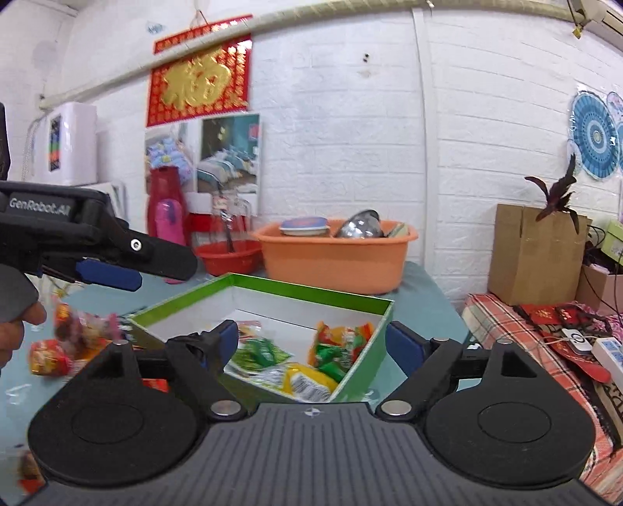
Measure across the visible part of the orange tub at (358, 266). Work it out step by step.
True size ≈ 27.4 cm
Edges: (263, 257), (404, 260)
Size in pixels = sqrt((404 - 263)^2 + (260 - 257)^2) = 141 px
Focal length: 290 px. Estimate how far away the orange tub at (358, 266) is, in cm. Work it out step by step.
Depth = focal length * true size / size in pixels = 290 * 27.4 / 141 = 56.4 cm
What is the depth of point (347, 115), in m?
0.696
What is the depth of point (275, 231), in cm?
67.2
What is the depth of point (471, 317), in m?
0.648
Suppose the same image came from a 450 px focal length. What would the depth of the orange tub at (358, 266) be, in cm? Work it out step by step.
Depth = focal length * true size / size in pixels = 450 * 27.4 / 141 = 87.4 cm
